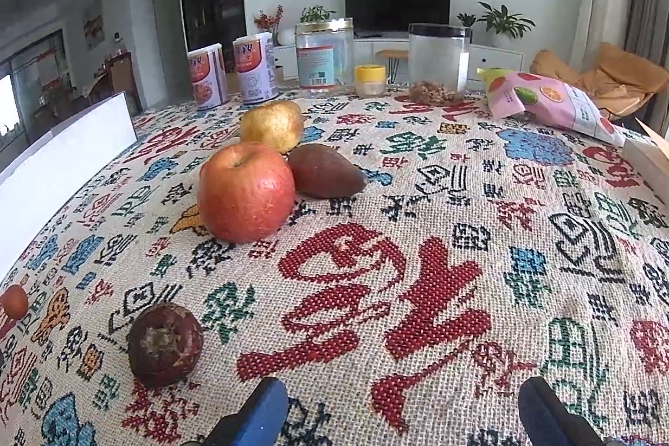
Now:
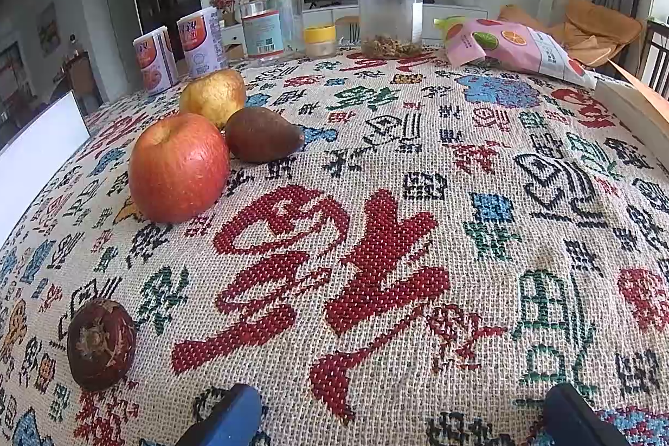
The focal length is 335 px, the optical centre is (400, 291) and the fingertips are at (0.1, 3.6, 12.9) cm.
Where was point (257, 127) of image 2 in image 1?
[323, 166]
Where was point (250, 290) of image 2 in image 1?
[316, 314]
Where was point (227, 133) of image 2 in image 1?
[292, 166]
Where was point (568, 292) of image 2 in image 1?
[588, 338]
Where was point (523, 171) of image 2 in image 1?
[556, 229]
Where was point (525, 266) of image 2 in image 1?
[553, 314]
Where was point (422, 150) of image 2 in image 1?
[470, 204]
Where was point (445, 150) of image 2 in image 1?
[490, 206]
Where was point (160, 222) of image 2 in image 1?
[223, 240]
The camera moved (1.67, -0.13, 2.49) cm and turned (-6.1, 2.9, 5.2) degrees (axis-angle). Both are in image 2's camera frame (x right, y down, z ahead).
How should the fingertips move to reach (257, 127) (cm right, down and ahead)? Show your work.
Match in image 1: (323, 166)
Lens distortion: too large to triangulate
Depth ≈ 17.4 cm
Right of the camera ≈ -8.8 cm
Down from the camera ≈ -10.0 cm
From the fingertips = (right, down, depth) - fingertips = (-8.8, -10.0, 17.4) - (0.1, 3.6, 12.9) = (-8.9, -13.6, 4.5) cm
Between the fingers? no
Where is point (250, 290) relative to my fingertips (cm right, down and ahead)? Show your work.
Match in image 1: (316, 314)
Lens distortion: too large to triangulate
Depth ≈ 13.9 cm
Right of the camera ≈ -6.7 cm
Down from the camera ≈ 0.0 cm
From the fingertips = (right, down, depth) - fingertips = (-6.7, 0.0, 13.9) - (0.1, 3.6, 12.9) = (-6.8, -3.6, 1.0) cm
Between the fingers? no
